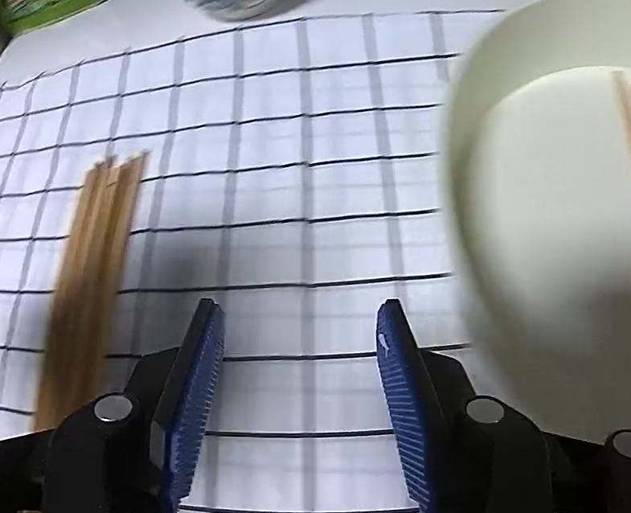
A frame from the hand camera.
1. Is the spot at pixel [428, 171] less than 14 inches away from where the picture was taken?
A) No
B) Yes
B
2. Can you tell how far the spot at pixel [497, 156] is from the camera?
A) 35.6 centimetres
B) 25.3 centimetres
B
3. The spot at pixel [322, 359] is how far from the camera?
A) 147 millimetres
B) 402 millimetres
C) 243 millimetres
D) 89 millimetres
C
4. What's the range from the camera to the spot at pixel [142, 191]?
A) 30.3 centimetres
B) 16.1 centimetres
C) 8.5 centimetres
A
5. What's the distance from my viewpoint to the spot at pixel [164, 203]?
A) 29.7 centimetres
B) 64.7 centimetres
A
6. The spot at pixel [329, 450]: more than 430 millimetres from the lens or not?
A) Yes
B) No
B
